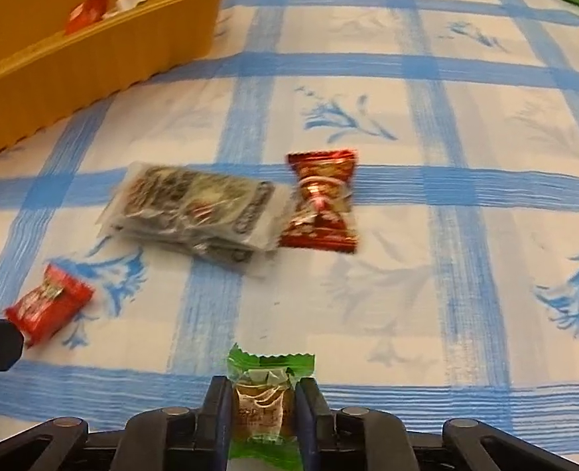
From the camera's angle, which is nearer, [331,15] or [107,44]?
[107,44]

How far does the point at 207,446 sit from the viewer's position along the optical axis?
0.09m

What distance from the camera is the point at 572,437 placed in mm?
158

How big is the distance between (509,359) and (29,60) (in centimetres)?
29.0

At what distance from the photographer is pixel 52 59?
0.865ft

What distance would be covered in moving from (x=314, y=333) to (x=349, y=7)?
301 millimetres

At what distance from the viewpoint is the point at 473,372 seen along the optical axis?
18.0cm

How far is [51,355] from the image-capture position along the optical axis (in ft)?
0.64

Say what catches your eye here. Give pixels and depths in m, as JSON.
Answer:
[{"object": "green candy", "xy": [267, 395], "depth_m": 0.133}, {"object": "dark snack packet", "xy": [197, 216], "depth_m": 0.213}, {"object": "desk", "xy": [463, 276], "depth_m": 0.209}, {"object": "tray", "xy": [105, 77], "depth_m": 0.305}]

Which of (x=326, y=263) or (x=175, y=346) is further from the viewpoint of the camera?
(x=326, y=263)

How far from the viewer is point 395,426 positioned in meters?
0.09

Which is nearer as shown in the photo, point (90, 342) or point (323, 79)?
point (90, 342)

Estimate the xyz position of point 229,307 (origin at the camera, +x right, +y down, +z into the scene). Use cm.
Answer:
(-2.5, 3.0, 20.7)

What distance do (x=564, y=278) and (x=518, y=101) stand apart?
0.457 ft

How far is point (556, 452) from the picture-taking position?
0.509ft

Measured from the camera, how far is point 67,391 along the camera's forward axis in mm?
185

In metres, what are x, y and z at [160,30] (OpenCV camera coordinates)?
(-0.083, -0.136, 0.298)

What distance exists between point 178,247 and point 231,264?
0.03 meters
